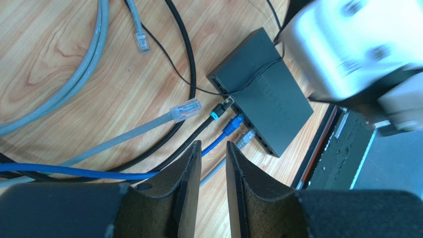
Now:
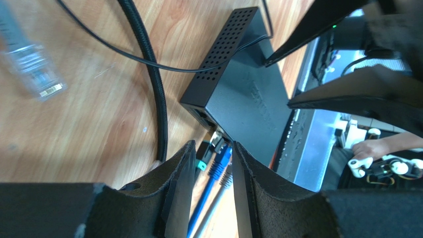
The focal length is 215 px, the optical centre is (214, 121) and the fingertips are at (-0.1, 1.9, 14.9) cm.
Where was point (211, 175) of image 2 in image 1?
[223, 131]
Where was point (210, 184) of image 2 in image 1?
[222, 136]
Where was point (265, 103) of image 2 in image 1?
[275, 93]
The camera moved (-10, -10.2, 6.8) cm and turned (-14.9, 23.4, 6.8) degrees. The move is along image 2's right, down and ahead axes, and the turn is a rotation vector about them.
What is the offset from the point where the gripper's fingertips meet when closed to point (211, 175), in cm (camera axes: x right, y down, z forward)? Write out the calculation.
Same point in image 1: (223, 131)
Lens distortion: small
Without the rotation = (223, 131) rotated by (14.9, -23.4, -6.8) degrees = (128, 77)
Shift in y = 77 - 175 = -98 px
Pixels from centre = 77 - 121 = -44 px
Depth = (focal length * move down - pixels from centre * move ahead) / shift = (215 * (-10.2) - (-44) * 6.8) / (-98) = (-2193 - (-299.2)) / (-98) = -1893.8 / (-98) = 19.3 cm
Right of the camera = (x - centre x) * depth / focal length = (211 - 214) * 19.3 / 215 = -0.3 cm
Down from the camera = (y - centre y) * depth / focal length = (175 - 121) * 19.3 / 215 = 4.8 cm
From the fingertips = (right, down, depth) - fingertips = (-0.3, 4.8, 19.3) - (-0.1, 1.9, 14.9) = (-0.2, 2.9, 4.4) cm
Between the fingers? no
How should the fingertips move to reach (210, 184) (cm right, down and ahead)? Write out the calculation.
Same point in image 1: (222, 136)
Lens distortion: small
Without the rotation = (222, 136) rotated by (14.9, -23.4, -6.8) degrees = (128, 82)
Shift in y = 82 - 184 = -102 px
Pixels from centre = 82 - 121 = -39 px
Depth = (focal length * move down - pixels from centre * move ahead) / shift = (215 * (-10.2) - (-39) * 6.8) / (-102) = (-2193 - (-265.2)) / (-102) = -1927.8 / (-102) = 18.9 cm
Right of the camera = (x - centre x) * depth / focal length = (210 - 214) * 18.9 / 215 = -0.4 cm
Down from the camera = (y - centre y) * depth / focal length = (184 - 121) * 18.9 / 215 = 5.5 cm
From the fingertips = (right, down, depth) - fingertips = (-0.4, 5.5, 18.9) - (-0.1, 1.9, 14.9) = (-0.3, 3.6, 4.0) cm
Between the fingers? no
